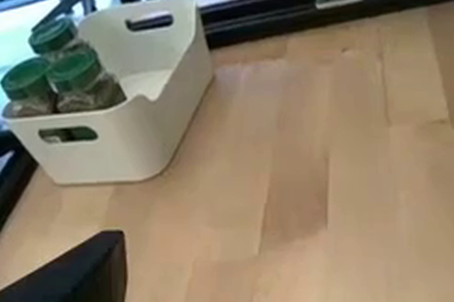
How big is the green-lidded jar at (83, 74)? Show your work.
Physical size ≈ 4.6 cm
Opposite edges: (78, 53), (92, 109)
Size in pixels = sqrt((92 - 78)^2 + (109 - 53)^2) = 58 px
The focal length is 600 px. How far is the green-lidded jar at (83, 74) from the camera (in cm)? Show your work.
Distance = focal length * physical size / size in pixels = 600 * 4.6 / 58 = 47.6 cm
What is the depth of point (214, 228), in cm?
45.3
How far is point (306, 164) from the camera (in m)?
0.477
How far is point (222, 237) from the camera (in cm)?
44.2
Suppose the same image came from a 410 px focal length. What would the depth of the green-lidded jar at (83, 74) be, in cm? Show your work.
Distance = focal length * physical size / size in pixels = 410 * 4.6 / 58 = 32.5 cm
